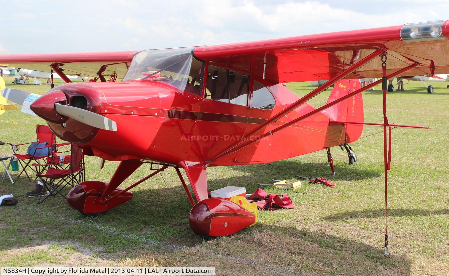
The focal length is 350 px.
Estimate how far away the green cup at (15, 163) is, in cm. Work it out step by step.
Opposite edges: (14, 157), (16, 171)
Actual size ≈ 33.3 cm
Apparent size = √((16 - 14)² + (171 - 157)²) = 14 px
Distance from the camera = focal length · actual size / apparent size = 350 · 33.3 / 14 = 832.5 cm
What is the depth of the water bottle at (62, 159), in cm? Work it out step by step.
Opposite edges: (63, 151), (60, 166)
Actual size ≈ 30.2 cm
Apparent size = √((63 - 60)² + (166 - 151)²) = 15 px
Distance from the camera = focal length · actual size / apparent size = 350 · 30.2 / 15 = 704.7 cm
